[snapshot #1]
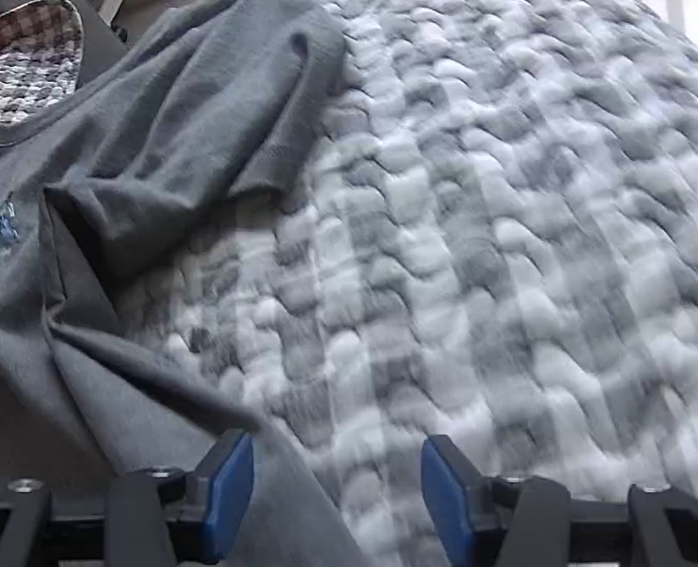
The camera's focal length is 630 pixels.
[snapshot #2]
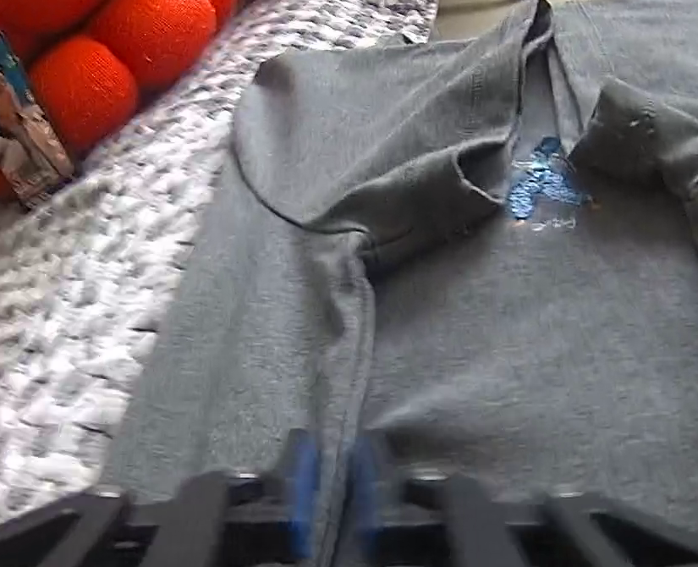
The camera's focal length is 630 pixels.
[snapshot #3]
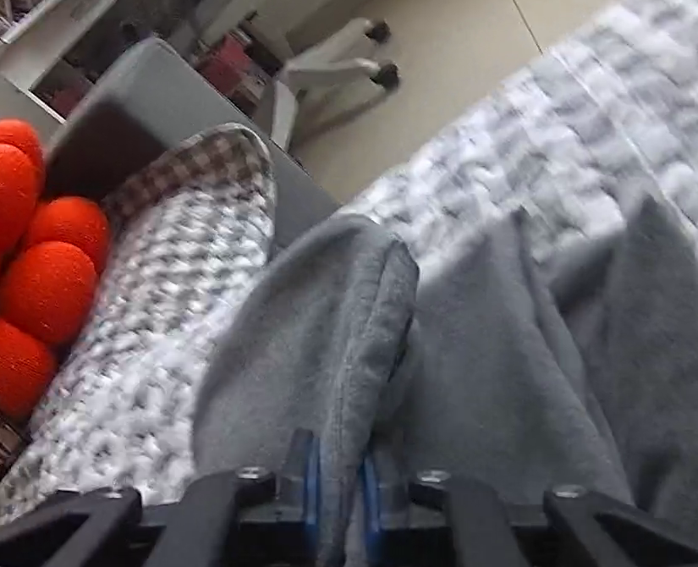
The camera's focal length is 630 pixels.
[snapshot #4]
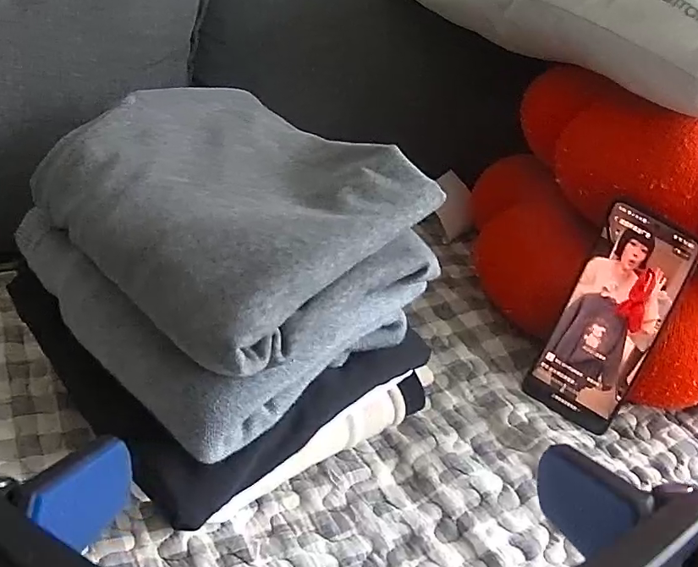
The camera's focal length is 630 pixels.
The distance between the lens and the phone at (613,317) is 41.2 centimetres.
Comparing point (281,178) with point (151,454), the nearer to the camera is point (151,454).
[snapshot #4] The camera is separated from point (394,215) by 29.6 centimetres.
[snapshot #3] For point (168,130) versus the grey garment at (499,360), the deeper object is point (168,130).
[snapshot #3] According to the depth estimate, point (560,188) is 23.8 centimetres from the camera.
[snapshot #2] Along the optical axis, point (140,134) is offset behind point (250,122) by 18.3 centimetres.
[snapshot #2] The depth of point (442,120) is 24.2 centimetres.
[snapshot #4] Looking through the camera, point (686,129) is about 39.7 centimetres away.
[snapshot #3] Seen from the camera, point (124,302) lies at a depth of 60.9 centimetres.
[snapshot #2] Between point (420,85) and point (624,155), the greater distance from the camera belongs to point (420,85).
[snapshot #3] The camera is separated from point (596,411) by 14.4 centimetres.
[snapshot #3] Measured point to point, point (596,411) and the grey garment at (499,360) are 2.8 centimetres apart.
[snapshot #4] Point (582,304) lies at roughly 42.5 centimetres from the camera.
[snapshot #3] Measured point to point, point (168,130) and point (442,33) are 95.8 centimetres apart.
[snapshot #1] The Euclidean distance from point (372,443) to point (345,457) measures 1.0 centimetres.
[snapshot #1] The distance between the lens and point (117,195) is 25.9 centimetres.
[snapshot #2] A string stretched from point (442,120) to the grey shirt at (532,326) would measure 10.6 centimetres.
